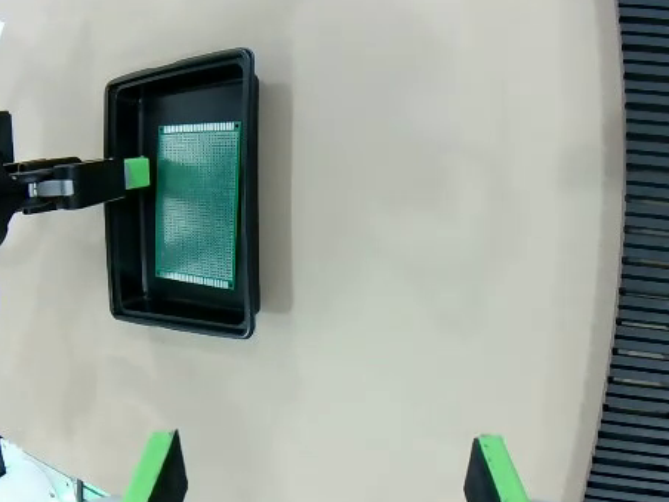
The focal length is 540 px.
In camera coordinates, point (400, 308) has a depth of 324 millimetres.
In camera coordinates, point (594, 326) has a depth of 273 millimetres.
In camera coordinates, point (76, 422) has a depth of 485 millimetres.
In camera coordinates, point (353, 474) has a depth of 348 millimetres.
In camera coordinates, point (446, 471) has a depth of 318 millimetres.
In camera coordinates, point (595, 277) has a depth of 271 millimetres.
